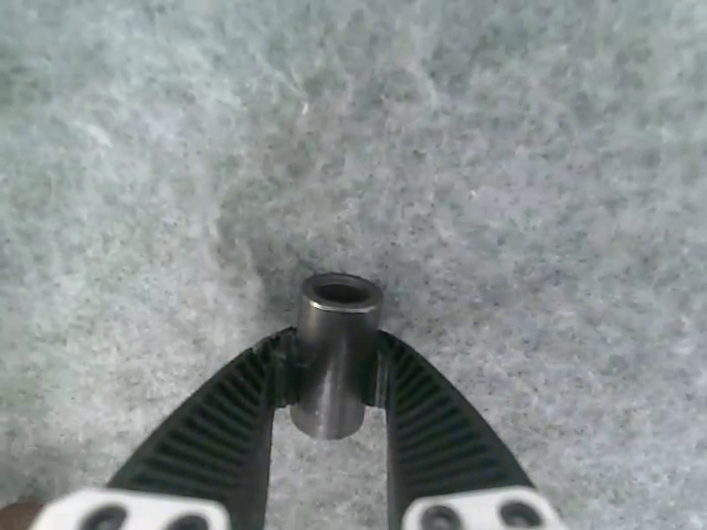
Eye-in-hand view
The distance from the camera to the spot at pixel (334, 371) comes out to 0.112 m.
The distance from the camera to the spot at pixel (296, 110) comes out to 0.111 m.
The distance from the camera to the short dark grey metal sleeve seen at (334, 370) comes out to 0.112 m.
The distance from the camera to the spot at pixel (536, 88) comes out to 0.107 m.
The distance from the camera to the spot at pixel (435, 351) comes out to 0.128 m.
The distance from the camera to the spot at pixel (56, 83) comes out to 0.112 m.
